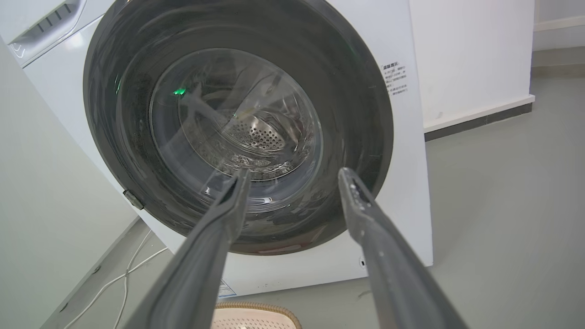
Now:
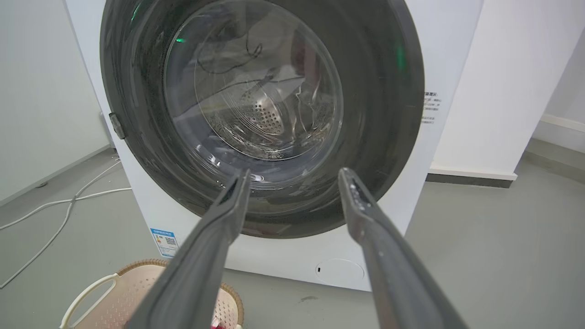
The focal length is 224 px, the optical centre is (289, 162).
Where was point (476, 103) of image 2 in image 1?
[459, 43]
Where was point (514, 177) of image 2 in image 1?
[532, 98]
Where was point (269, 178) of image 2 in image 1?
[276, 197]
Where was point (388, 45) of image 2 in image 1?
[329, 41]
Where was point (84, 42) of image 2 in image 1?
[83, 140]
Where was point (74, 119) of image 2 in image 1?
[103, 202]
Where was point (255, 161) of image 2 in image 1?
[263, 183]
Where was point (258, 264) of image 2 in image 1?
[304, 277]
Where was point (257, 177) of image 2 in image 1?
[265, 199]
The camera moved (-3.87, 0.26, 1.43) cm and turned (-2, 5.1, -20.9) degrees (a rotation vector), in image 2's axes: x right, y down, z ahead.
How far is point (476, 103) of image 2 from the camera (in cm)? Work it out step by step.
Same point in image 1: (459, 43)
Lens distortion: too large to triangulate
Estimated depth ≈ 83.0 cm
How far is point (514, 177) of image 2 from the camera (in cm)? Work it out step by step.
Same point in image 1: (532, 98)
Lens distortion: too large to triangulate
Estimated depth ≈ 93.2 cm
